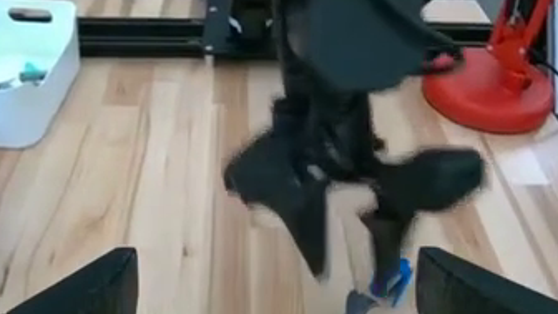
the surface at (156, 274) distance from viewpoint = 45.4cm
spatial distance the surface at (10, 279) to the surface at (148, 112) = 25.4cm
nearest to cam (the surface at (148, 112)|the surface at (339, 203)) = the surface at (339, 203)
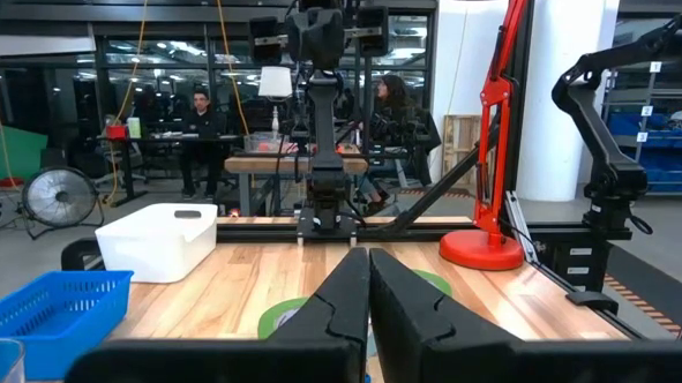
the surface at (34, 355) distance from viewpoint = 34.4cm
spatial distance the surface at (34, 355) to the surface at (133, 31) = 541.6cm
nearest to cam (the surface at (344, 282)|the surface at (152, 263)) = the surface at (344, 282)
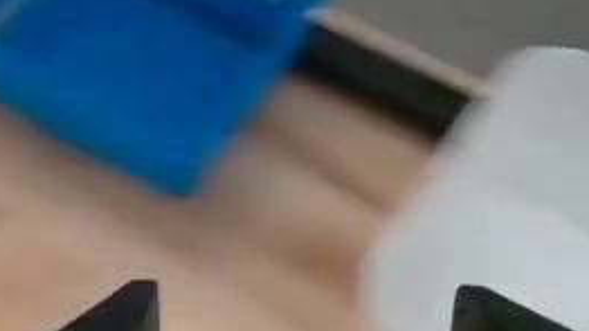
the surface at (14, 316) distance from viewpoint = 27.9cm
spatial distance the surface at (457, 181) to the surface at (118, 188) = 14.6cm
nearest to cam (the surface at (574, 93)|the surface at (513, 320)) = the surface at (513, 320)
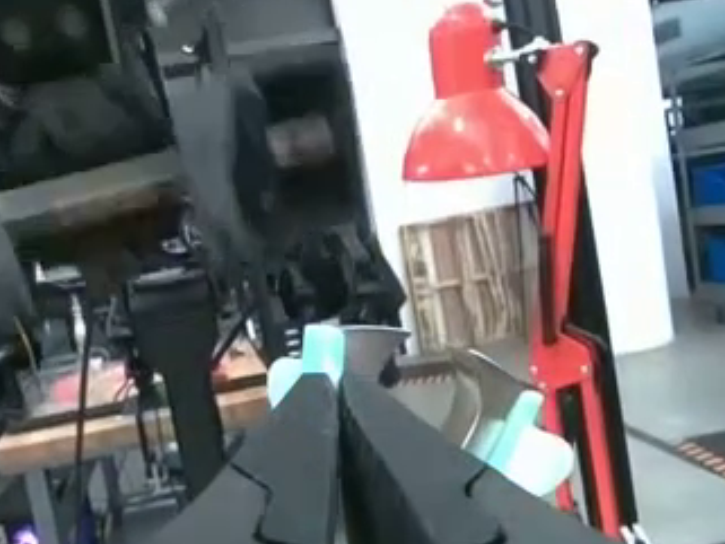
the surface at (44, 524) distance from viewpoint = 176.6cm
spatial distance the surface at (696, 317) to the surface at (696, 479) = 266.5cm
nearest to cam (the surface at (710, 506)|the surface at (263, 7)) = the surface at (710, 506)
